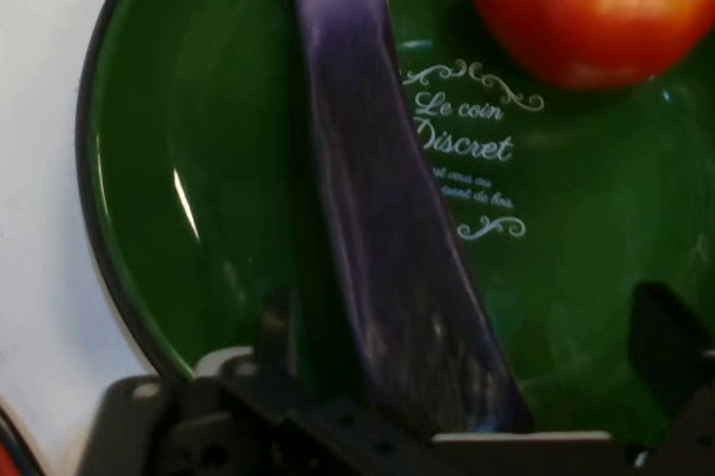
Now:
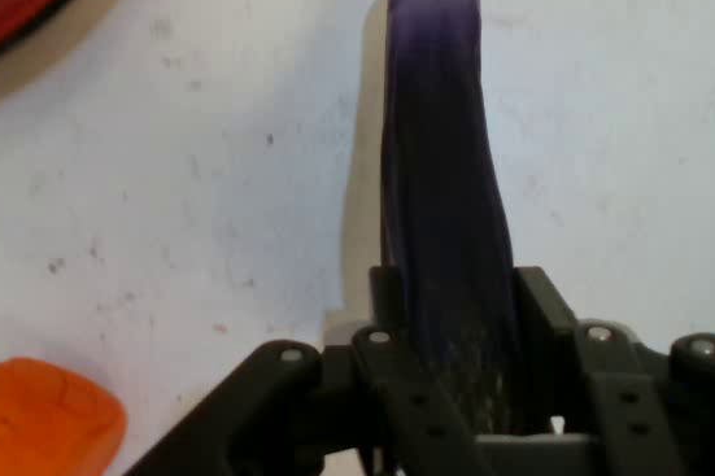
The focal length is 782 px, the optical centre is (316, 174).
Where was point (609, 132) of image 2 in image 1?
out of view
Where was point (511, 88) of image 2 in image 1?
out of view
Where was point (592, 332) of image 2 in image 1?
on the gripper
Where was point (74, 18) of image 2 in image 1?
out of view
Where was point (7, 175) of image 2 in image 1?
out of view
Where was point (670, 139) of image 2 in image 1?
out of view
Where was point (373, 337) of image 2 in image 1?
on the gripper
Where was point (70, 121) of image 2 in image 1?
out of view
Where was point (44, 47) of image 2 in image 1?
out of view
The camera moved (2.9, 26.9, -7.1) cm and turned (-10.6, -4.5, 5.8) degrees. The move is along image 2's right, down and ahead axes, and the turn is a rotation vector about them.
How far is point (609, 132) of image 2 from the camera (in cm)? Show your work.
In image 1: out of view, so can't triangulate
Depth by eye ≈ 29.4 cm
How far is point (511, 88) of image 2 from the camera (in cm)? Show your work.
In image 1: out of view, so can't triangulate
Depth by eye ≈ 29.8 cm
